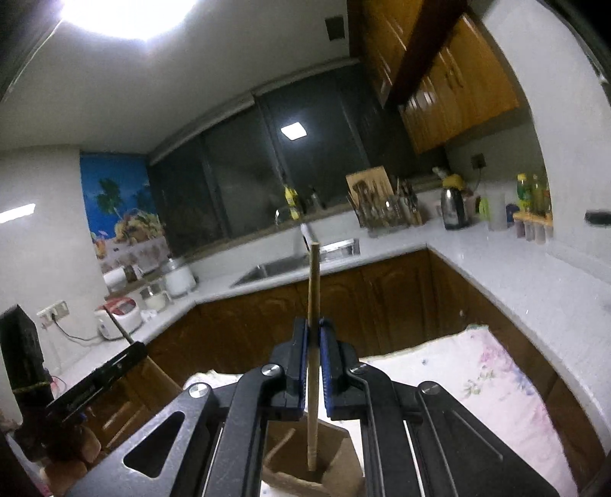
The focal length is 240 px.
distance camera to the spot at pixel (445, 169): 1.48m
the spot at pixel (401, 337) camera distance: 1.24m
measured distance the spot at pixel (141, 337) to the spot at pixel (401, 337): 1.46m
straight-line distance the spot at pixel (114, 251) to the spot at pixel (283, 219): 1.47m
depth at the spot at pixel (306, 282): 1.25m
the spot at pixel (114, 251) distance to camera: 1.44m
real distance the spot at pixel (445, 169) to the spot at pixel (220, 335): 2.03m
